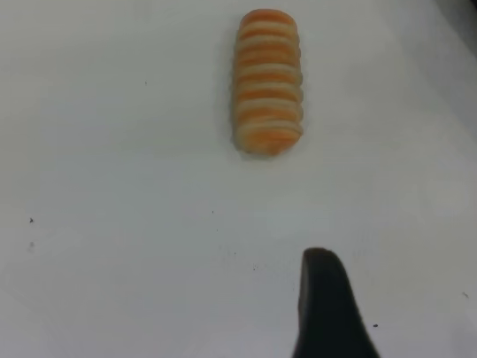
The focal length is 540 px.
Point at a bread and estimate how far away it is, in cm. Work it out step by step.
Pixel: (267, 74)
Edges: (267, 9), (267, 154)
Size in pixels = 154 - 9 = 145 px
Physical size ≈ 14.2 cm
Distance = focal length * physical size / size in pixels = 540 * 14.2 / 145 = 52.9 cm
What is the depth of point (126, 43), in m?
0.541
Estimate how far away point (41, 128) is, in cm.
50.0
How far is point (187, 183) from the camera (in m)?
0.488
